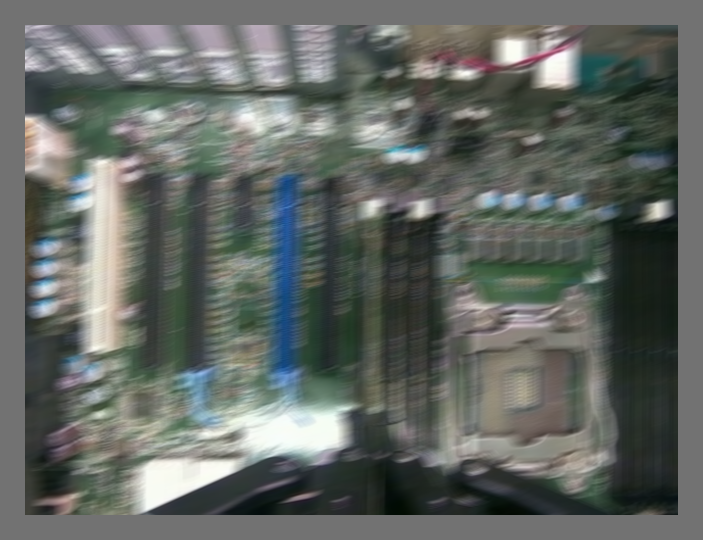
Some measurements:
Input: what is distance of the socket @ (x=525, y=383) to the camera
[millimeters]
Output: Around 196 millimeters
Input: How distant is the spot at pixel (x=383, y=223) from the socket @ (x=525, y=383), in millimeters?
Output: Around 105 millimeters
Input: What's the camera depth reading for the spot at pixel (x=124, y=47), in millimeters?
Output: Around 159 millimeters
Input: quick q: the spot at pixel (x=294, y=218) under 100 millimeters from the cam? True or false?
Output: False
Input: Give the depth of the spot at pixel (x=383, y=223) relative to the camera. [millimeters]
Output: Around 191 millimeters
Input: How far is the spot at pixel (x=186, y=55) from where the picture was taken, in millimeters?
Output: Around 165 millimeters
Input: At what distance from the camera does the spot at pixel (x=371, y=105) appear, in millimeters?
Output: Around 198 millimeters
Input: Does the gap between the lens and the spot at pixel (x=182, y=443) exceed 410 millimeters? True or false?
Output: False
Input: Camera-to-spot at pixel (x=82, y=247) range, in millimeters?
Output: Around 187 millimeters
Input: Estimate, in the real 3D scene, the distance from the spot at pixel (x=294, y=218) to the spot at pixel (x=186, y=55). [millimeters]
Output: Around 80 millimeters
